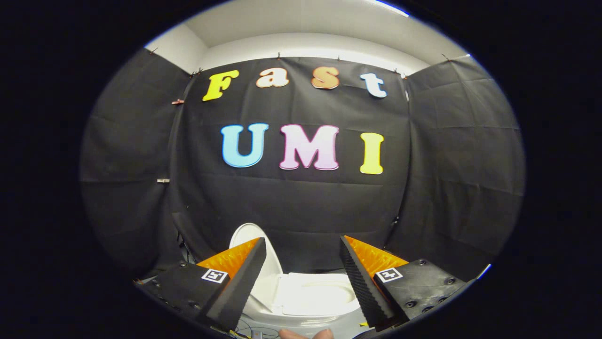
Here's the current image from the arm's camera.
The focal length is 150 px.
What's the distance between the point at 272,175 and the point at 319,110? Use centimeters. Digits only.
56.6
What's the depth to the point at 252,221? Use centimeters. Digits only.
93.6
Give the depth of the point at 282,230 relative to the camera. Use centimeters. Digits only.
94.1
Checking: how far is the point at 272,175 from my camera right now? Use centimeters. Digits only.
93.2
